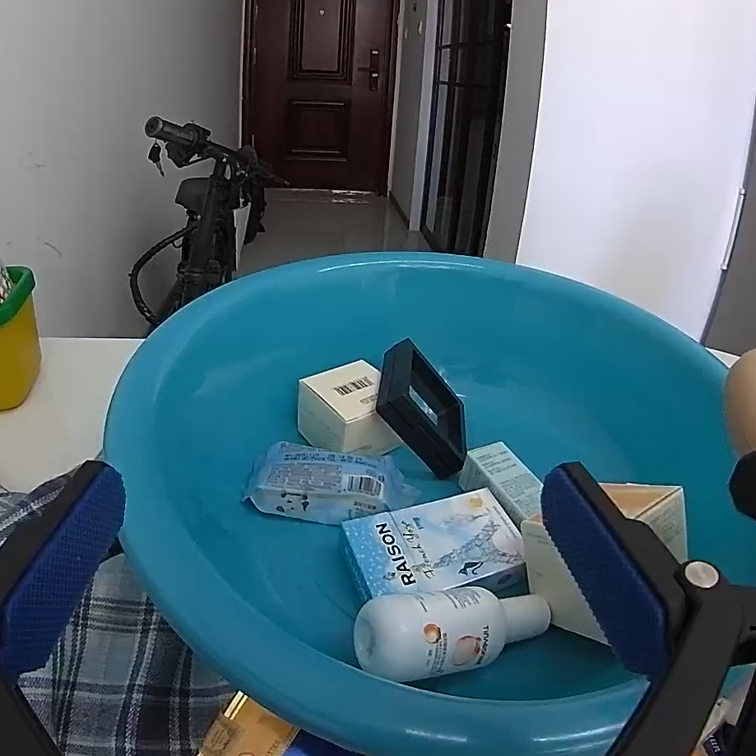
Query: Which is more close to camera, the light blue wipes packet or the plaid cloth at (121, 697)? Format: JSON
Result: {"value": "plaid cloth"}
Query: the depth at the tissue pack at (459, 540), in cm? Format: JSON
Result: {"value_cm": 23.2}
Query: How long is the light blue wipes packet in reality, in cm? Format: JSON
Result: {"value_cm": 9.5}
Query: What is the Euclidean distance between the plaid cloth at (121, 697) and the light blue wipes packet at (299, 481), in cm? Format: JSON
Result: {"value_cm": 15.0}
